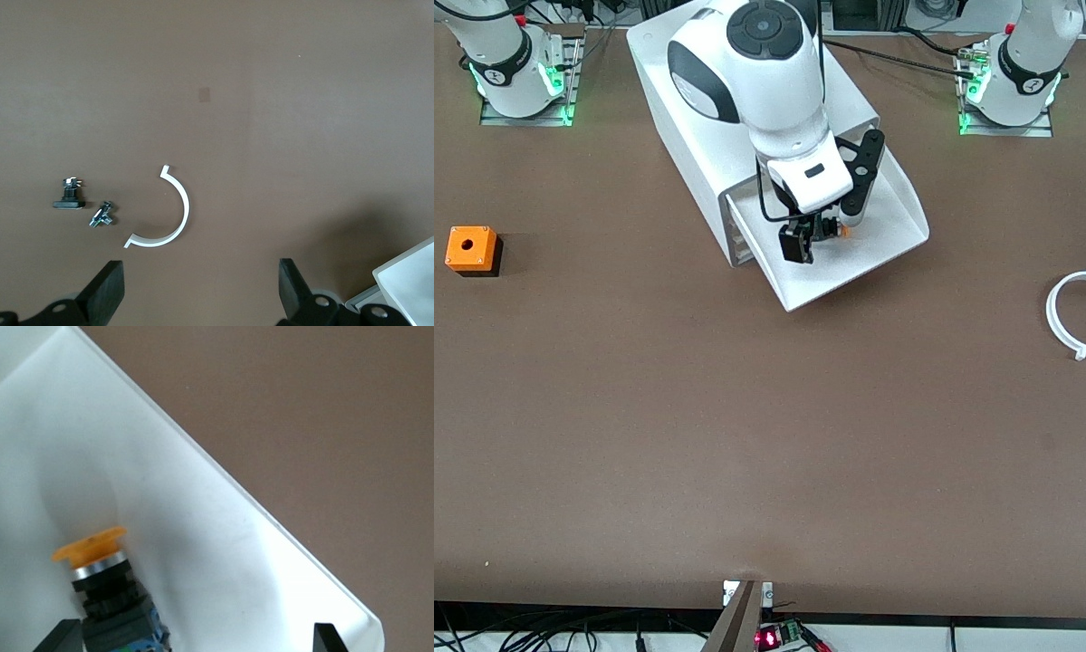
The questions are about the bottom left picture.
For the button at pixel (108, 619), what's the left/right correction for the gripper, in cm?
Left by 4.7 cm

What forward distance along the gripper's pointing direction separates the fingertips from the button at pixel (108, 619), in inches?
1.1 in

